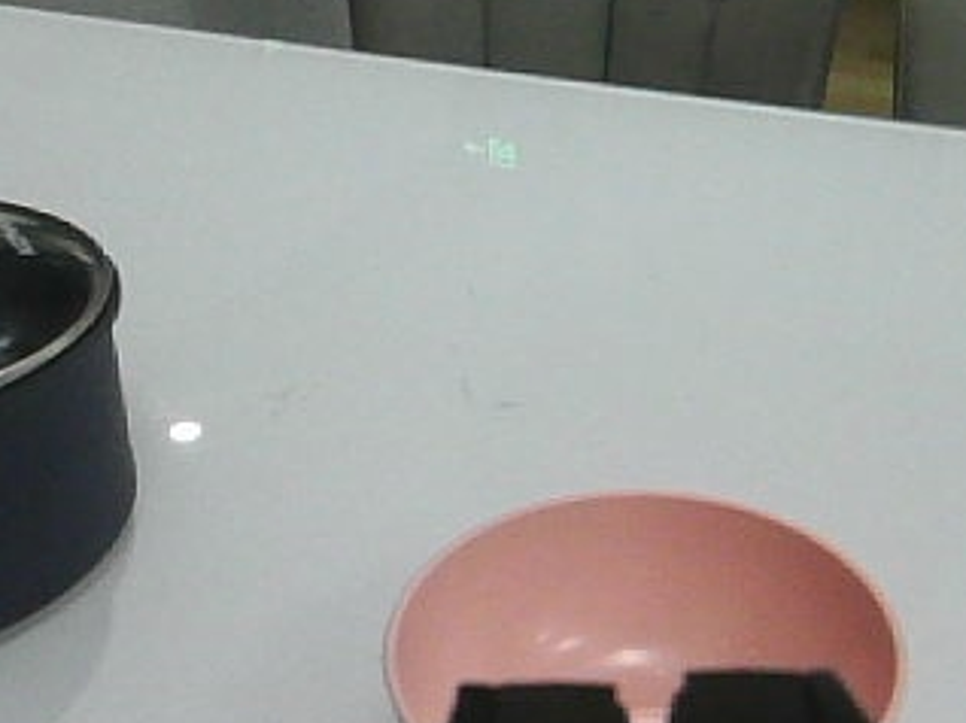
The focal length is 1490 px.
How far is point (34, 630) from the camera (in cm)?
47.2
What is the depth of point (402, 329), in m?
0.66
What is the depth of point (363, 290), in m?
0.69
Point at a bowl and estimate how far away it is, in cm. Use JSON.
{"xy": [627, 590], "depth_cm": 44.1}
